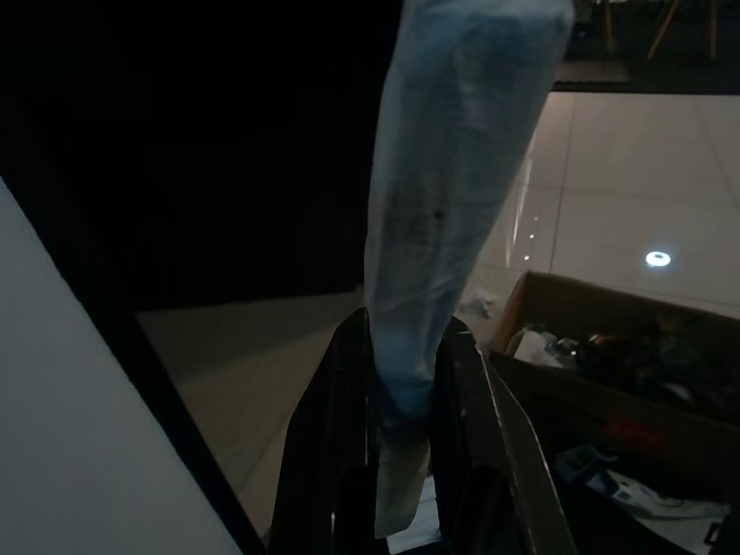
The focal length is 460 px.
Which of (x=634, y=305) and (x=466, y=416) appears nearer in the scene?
(x=466, y=416)

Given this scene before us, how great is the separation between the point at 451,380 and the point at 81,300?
369 millimetres

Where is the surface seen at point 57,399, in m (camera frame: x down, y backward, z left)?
(0.093, -0.351, 0.244)

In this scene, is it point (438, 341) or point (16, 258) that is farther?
point (16, 258)

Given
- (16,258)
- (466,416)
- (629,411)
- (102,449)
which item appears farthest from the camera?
(629,411)

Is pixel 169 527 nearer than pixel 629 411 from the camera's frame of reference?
Yes

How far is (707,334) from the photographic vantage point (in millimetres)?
914

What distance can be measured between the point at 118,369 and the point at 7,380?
9.3 centimetres

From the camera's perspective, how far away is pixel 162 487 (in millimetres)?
481

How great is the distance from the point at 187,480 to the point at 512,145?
568 millimetres

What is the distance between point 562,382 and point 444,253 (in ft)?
2.87

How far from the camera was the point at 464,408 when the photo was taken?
0.226 feet

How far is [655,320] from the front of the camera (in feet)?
3.05

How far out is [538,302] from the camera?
1.08m

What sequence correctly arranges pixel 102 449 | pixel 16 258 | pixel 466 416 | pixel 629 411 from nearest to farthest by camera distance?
pixel 466 416
pixel 16 258
pixel 102 449
pixel 629 411

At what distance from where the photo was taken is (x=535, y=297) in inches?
42.60

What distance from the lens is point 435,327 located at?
68 millimetres

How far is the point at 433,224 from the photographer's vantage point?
0.192 ft

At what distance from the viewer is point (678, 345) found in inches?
37.44

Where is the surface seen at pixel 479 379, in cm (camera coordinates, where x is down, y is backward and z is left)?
(1.6, -7.3, -1.7)

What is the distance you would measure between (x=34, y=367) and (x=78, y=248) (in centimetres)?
9.1

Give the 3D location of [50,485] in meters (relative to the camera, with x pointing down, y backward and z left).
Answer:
(0.162, -0.358, 0.254)
